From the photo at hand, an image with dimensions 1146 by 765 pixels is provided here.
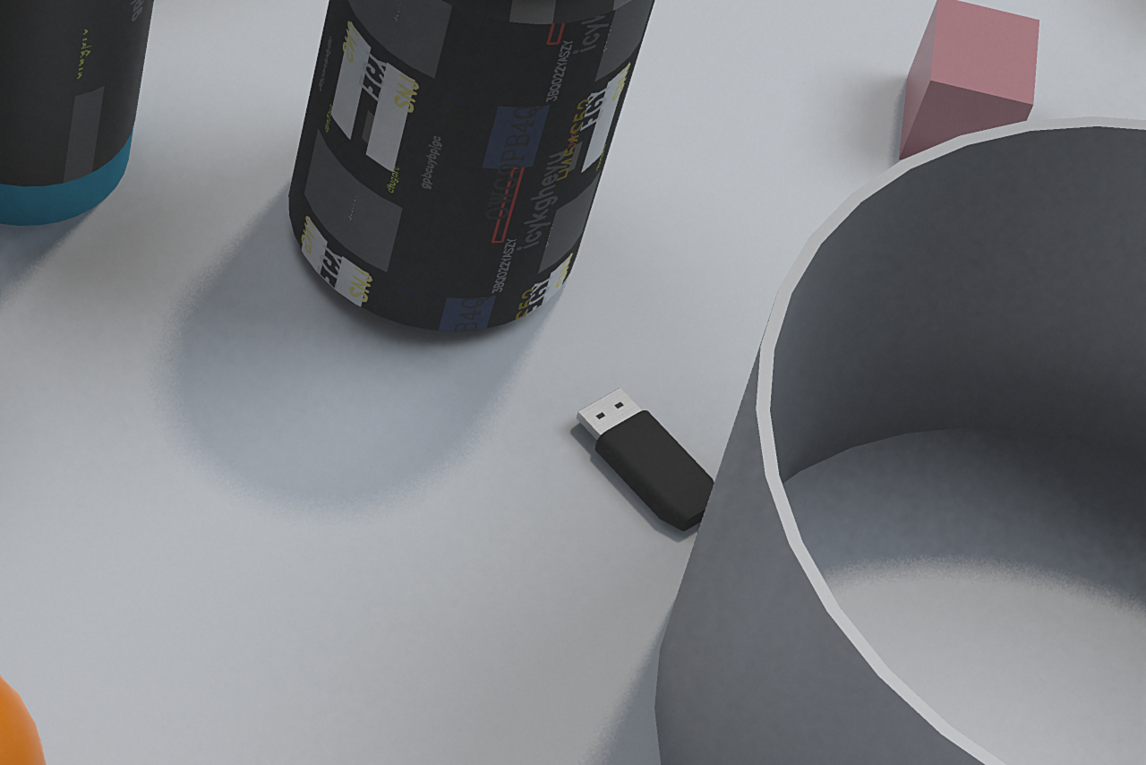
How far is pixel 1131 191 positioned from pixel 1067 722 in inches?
5.01

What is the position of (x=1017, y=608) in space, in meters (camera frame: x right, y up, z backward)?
(0.108, -0.055, -0.904)

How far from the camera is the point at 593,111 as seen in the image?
87.3 cm

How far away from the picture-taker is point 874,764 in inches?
30.01

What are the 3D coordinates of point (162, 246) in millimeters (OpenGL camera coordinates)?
(-102, 34, -927)

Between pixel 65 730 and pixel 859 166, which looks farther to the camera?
pixel 859 166

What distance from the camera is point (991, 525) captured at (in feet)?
3.015

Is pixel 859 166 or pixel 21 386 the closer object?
pixel 21 386

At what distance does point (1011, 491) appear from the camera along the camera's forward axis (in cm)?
92.7

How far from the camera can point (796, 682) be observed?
2.539ft

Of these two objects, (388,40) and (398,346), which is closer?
(388,40)

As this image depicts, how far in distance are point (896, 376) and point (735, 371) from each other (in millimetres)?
49

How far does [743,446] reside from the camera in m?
0.791

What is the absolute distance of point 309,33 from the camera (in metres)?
0.982

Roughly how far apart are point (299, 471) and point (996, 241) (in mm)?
175

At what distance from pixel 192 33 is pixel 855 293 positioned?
212 mm

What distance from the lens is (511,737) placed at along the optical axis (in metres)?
0.857
